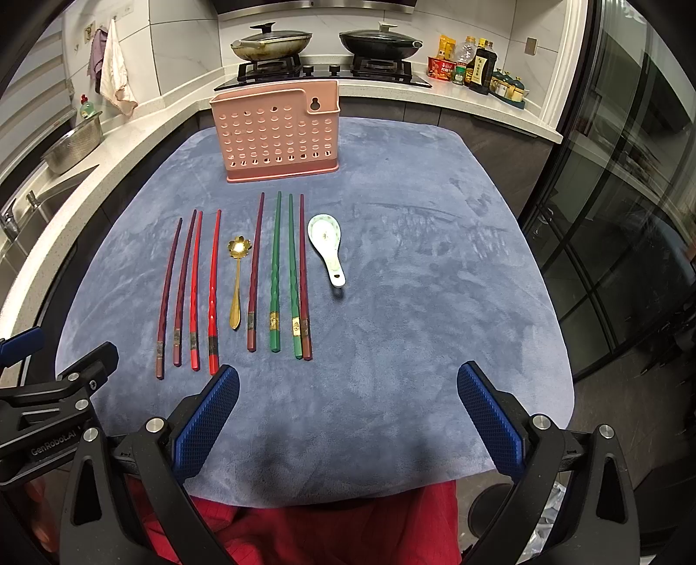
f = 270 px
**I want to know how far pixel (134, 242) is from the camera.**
314 mm

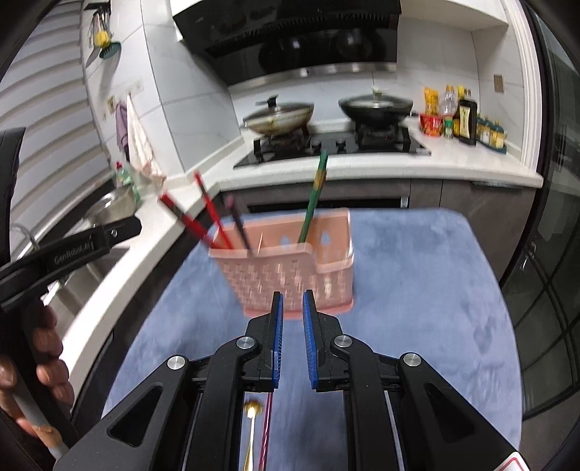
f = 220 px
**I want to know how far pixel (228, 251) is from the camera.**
277 mm

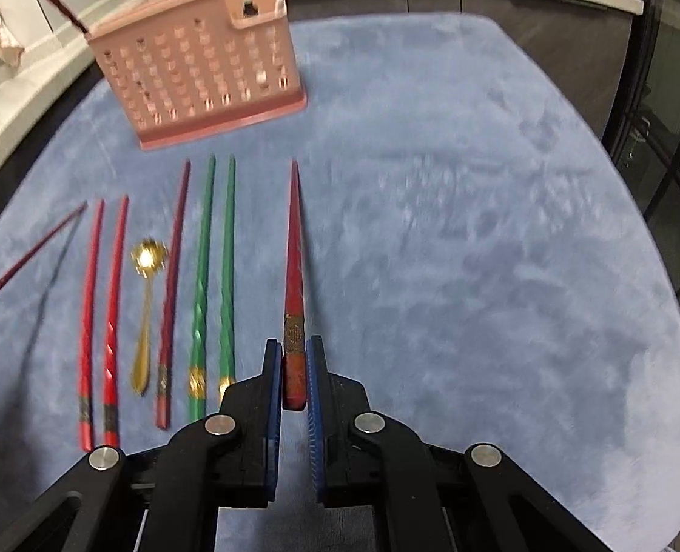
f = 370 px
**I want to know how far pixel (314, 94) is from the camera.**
363 mm

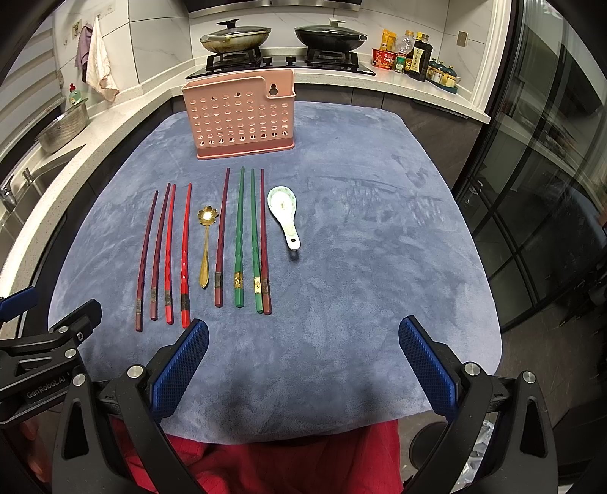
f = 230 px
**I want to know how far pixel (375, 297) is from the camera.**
248 mm

